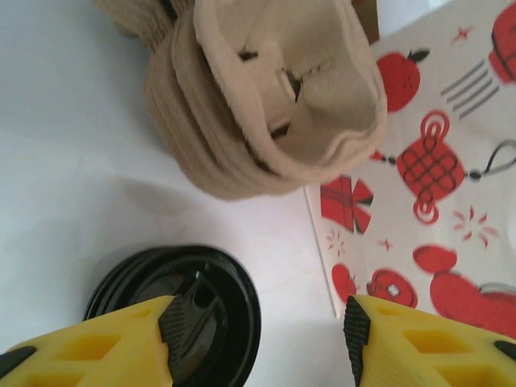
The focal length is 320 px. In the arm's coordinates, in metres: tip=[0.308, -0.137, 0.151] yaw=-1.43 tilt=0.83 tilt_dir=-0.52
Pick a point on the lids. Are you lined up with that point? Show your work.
Lids: at (211, 322)
Spot straight below the gripper: (166, 284)
Gap right in the image ≈ 0.028 m
Gap up in the image ≈ -0.023 m
Image right, in the arm's axes = (cos(yaw), sin(yaw)) = (cos(-1.43), sin(-1.43)) = (0.140, -0.990)
Image up, in the arm's axes = (-sin(yaw), cos(yaw)) = (0.990, 0.140)
Move = gap right · image right + gap up · image up = 0.028 · (0.140, -0.990) + (-0.023) · (0.990, 0.140) = (-0.019, -0.031) m
Goal = tip + move = (0.308, -0.137) + (-0.019, -0.031) = (0.289, -0.168) m
Length of the move = √((-0.019)² + (-0.031)²) = 0.036 m
Lined up (within 0.02 m)? 0.036 ≥ 0.02, so no
